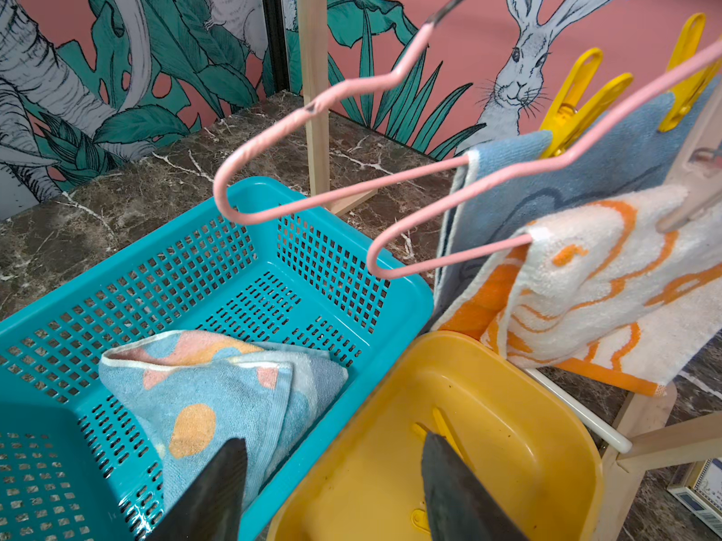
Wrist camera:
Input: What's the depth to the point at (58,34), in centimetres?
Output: 41.7 cm.
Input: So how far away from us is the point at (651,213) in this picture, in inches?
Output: 5.8 in.
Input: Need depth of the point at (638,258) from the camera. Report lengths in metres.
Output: 0.171 m.
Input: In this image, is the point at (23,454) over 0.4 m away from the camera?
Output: No.
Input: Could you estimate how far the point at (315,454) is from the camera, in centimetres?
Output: 18.9 cm.
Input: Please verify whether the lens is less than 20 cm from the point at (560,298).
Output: Yes.
